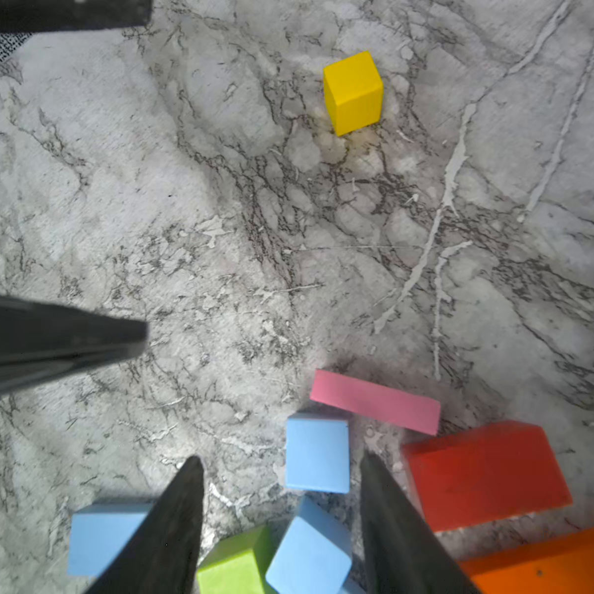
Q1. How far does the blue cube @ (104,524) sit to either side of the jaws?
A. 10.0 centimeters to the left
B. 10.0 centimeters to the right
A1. A

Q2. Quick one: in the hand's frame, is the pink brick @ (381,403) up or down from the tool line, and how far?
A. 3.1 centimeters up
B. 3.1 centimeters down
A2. B

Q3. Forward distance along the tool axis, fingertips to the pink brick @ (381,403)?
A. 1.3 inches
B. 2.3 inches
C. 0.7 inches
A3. B

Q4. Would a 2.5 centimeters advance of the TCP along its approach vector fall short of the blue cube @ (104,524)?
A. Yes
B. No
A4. A

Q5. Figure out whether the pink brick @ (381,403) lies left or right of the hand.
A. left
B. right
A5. B

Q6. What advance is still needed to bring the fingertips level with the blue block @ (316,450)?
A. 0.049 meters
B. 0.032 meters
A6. A

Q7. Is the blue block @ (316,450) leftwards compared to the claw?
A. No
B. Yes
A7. A

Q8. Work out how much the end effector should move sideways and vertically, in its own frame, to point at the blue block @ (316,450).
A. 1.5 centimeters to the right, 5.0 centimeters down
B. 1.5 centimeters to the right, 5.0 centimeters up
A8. A

